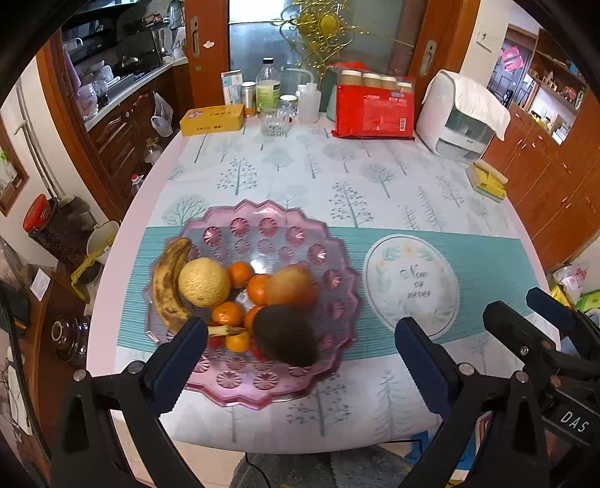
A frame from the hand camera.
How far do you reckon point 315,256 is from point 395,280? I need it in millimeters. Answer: 151 millimeters
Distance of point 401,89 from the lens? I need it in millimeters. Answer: 517 millimeters
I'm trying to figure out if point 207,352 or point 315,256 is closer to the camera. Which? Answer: Point 207,352
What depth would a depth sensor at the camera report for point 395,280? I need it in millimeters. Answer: 367 millimeters
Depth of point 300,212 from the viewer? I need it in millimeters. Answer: 331 millimeters
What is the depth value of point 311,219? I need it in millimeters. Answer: 329 millimeters
